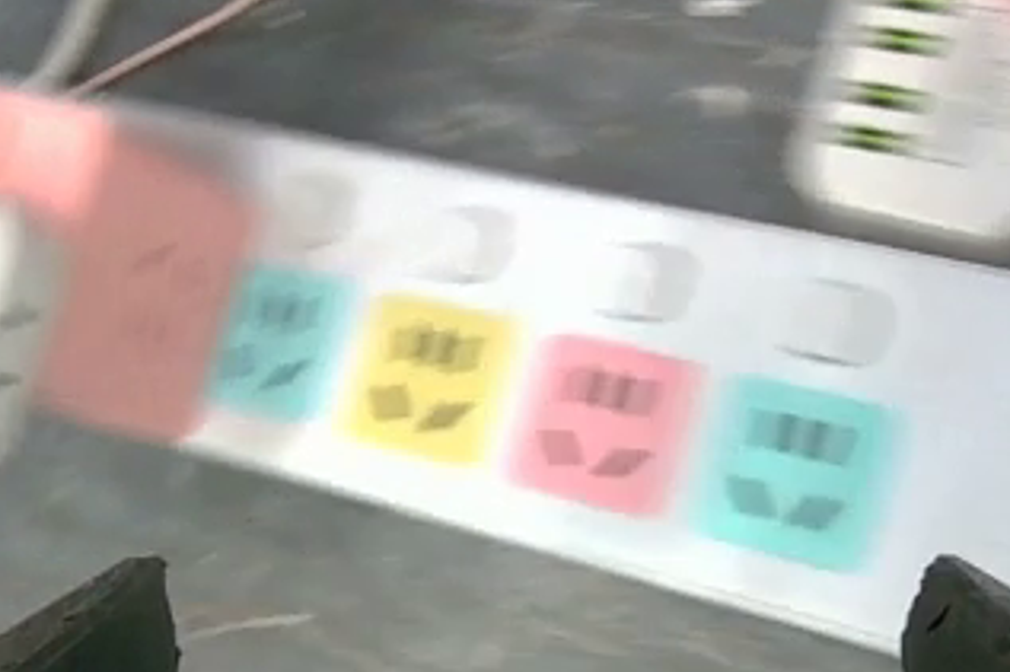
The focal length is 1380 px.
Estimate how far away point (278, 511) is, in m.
0.34
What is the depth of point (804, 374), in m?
0.28
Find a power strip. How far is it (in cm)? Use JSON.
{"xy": [743, 409], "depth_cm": 28.1}
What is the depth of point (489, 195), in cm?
30.9
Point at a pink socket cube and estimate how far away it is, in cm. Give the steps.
Pixel: (603, 437)
Endpoints: (585, 501), (627, 344)
Apparent span = √((627 - 585)² + (501 - 344)²) = 163 px
True span ≈ 3.4 cm
Distance = focal length · true span / apparent span = 1380 · 3.4 / 163 = 28.8 cm
